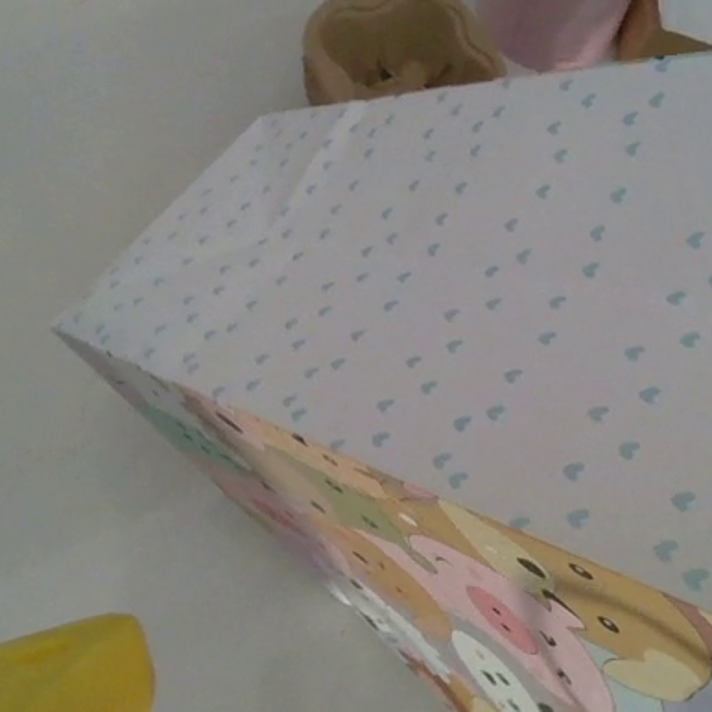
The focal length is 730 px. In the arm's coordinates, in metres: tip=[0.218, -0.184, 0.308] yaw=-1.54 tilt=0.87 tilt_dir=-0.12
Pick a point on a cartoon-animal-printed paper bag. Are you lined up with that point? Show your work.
Cartoon-animal-printed paper bag: pixel (581, 362)
Going straight down, the gripper lands at: (354, 683)
Gap right in the image ≈ 0.030 m
Gap up in the image ≈ 0.053 m
Image right, in the arm's axes = (cos(yaw), sin(yaw)) = (cos(-1.54), sin(-1.54)) = (0.031, -1.000)
Image up, in the arm's axes = (-sin(yaw), cos(yaw)) = (1.000, 0.031)
Move = gap right × image right + gap up × image up = 0.030 × (0.031, -1.000) + 0.053 × (1.000, 0.031) = (0.054, -0.028) m
New position = tip + move = (0.218, -0.184) + (0.054, -0.028) = (0.272, -0.212) m
Length of the move = √(0.054² + (-0.028)²) = 0.061 m
Lined up (within 0.02 m)? 0.061 ≥ 0.02, so no
